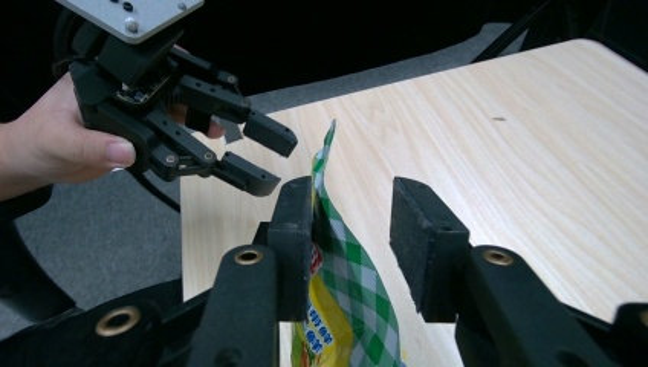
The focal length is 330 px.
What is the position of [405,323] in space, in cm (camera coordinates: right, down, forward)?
(6.6, 11.3, 26.6)

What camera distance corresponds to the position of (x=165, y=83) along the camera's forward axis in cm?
21.3

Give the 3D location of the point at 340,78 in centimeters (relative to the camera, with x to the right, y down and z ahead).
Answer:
(6.8, -43.2, 137.6)

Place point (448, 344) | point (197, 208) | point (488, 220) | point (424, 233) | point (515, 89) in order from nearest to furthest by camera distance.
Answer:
1. point (424, 233)
2. point (448, 344)
3. point (488, 220)
4. point (197, 208)
5. point (515, 89)

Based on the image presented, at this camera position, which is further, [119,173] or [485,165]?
[119,173]

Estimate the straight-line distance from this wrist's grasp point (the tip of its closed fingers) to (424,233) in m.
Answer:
0.04

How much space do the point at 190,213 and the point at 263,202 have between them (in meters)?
0.08

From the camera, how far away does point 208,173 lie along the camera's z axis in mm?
211

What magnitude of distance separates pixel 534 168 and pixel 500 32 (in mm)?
1372

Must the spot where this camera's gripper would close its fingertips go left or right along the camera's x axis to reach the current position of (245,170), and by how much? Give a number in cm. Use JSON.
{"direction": "left", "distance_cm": 5.8}

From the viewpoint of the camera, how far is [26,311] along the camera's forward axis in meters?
0.39

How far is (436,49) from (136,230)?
132.7 cm

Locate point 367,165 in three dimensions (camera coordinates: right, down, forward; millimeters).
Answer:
(49, -19, 367)

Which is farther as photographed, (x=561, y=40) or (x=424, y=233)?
(x=561, y=40)

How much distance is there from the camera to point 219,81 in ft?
0.79

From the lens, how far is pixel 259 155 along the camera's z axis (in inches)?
15.31

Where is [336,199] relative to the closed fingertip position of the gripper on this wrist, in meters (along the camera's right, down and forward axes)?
(0.005, 0.010, 0.231)

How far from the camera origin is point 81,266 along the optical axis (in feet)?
3.33

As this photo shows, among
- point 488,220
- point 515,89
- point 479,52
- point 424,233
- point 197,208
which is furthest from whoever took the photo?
point 479,52

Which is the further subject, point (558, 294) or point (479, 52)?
point (479, 52)

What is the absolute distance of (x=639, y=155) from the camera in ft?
1.15

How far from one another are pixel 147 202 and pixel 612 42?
1.71m

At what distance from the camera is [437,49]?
1383mm

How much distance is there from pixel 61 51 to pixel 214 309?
200mm

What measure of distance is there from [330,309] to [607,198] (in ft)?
1.14

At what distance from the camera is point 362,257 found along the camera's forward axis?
0.292 ft

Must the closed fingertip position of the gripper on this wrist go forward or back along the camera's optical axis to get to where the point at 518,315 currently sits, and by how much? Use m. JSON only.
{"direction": "back", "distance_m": 0.060}
